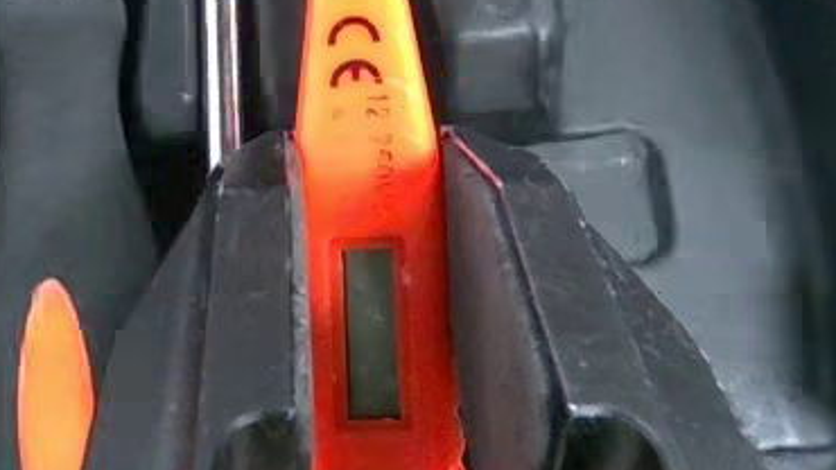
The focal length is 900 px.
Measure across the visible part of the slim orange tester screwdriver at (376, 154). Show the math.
True size ≈ 1.5 cm
Endpoints: (299, 156), (439, 153)
Apparent size = √((439 - 299)² + (156 - 153)²) = 140 px
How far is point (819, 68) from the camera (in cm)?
12.2
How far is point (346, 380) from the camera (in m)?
0.089
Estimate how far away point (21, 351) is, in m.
0.099
